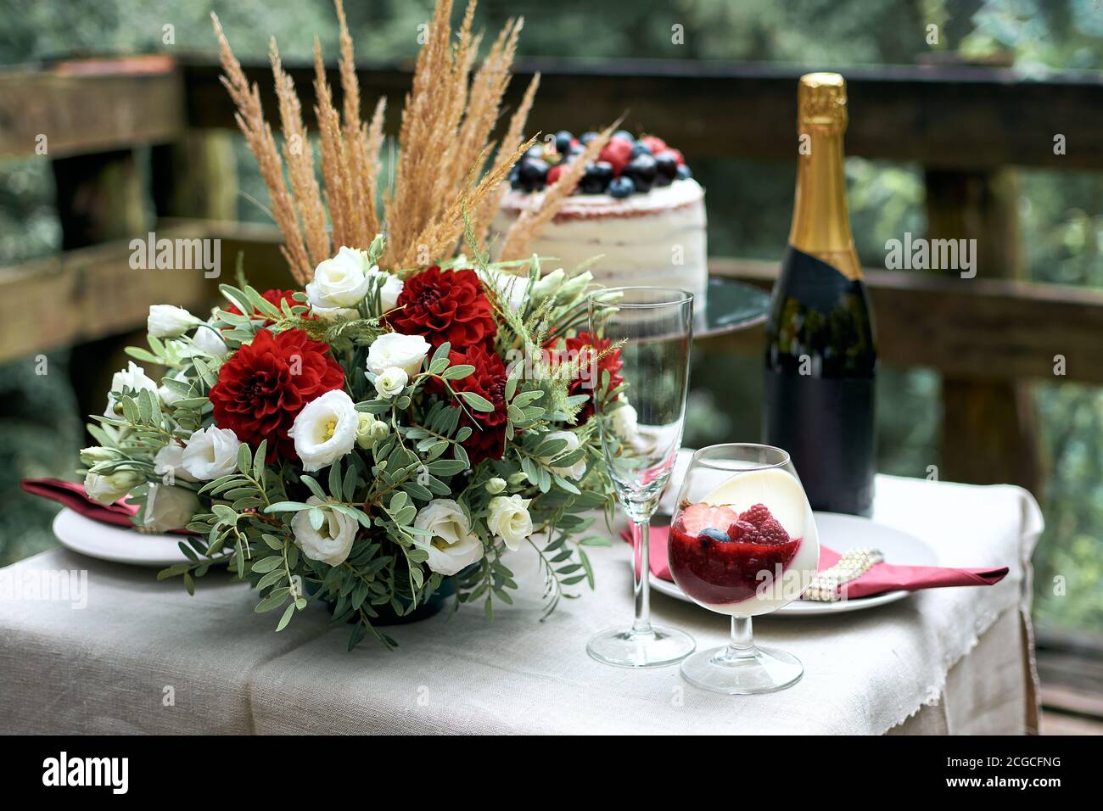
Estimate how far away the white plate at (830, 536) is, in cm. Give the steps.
Edges: (649, 581), (938, 556)
Actual size ≈ 29.0 cm
Size in the image = √((938 - 649)² + (581 - 556)²) = 290 px
Focal length ≈ 1170 px
Depth = focal length × actual size / size in the image = 1170 × 29.0 / 290 = 117.0 cm
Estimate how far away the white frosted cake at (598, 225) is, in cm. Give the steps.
Edges: (495, 224), (706, 224)
Actual size ≈ 25.6 cm
Size in the image = 706 - 495 = 211 px
Depth = focal length × actual size / size in the image = 1170 × 25.6 / 211 = 142.0 cm
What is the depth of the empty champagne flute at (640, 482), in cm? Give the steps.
Edges: (643, 286), (640, 667)
Actual size ≈ 30.6 cm
Size in the image = √((643 - 640)² + (667 - 286)²) = 381 px
Depth = focal length × actual size / size in the image = 1170 × 30.6 / 381 = 94.0 cm
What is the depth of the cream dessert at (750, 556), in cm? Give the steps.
Edges: (668, 542), (818, 542)
Actual size ≈ 11.6 cm
Size in the image = 818 - 668 = 150 px
Depth = focal length × actual size / size in the image = 1170 × 11.6 / 150 = 90.5 cm
